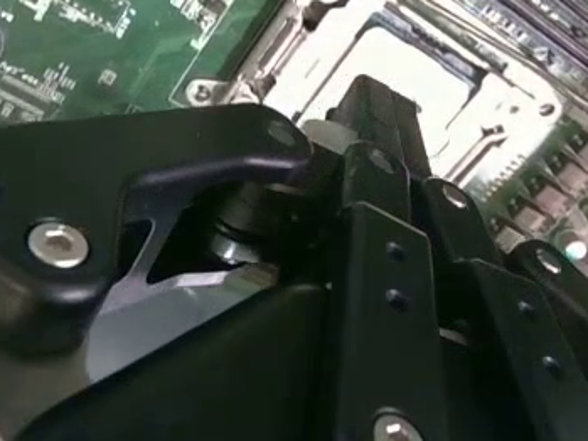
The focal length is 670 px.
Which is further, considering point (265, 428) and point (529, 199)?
point (529, 199)

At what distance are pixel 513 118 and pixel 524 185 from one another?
0.032m

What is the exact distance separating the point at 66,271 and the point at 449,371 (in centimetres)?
4.9

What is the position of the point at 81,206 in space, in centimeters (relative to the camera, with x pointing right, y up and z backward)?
(-2.5, 0.2, -7.9)

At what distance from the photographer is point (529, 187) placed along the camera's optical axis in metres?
0.229

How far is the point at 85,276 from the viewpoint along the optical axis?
7.1cm

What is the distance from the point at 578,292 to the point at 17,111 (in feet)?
0.571

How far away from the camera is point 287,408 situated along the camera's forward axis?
7.2cm

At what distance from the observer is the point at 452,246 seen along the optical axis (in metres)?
0.108

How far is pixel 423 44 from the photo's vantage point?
195 millimetres

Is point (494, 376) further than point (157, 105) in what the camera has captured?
No

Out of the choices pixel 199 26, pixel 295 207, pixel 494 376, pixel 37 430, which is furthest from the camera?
pixel 199 26

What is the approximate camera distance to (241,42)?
19.8 cm

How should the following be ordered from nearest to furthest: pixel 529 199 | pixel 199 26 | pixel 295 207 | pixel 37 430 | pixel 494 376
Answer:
1. pixel 37 430
2. pixel 494 376
3. pixel 295 207
4. pixel 199 26
5. pixel 529 199

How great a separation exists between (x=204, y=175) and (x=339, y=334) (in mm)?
34

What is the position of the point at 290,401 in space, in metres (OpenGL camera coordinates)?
(0.000, -0.019, -0.073)

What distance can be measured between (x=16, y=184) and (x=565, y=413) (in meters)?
0.068

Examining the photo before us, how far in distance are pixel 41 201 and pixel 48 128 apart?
15 mm

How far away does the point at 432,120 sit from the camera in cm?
20.6

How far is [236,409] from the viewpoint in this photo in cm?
7.0

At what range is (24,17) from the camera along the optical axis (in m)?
0.193

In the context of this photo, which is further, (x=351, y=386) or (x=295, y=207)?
(x=295, y=207)

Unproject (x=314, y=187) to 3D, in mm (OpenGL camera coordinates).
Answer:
(4, 6, -114)
